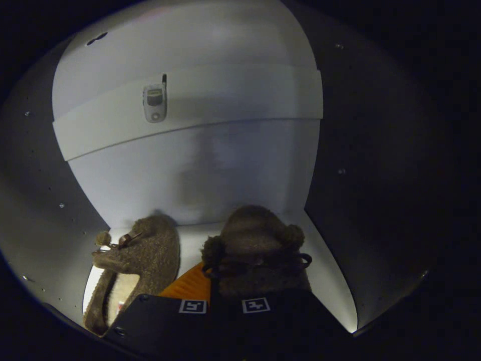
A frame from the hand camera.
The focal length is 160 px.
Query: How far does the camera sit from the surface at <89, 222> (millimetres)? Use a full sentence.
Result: The distance between the lens and the surface at <89, 222> is 180 mm.
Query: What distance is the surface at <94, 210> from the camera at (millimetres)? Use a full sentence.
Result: The camera sees the surface at <94, 210> at a depth of 204 mm.
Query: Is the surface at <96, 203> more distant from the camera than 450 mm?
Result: Nope.
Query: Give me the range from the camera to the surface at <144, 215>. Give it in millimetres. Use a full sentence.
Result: The distance from the camera to the surface at <144, 215> is 233 mm.
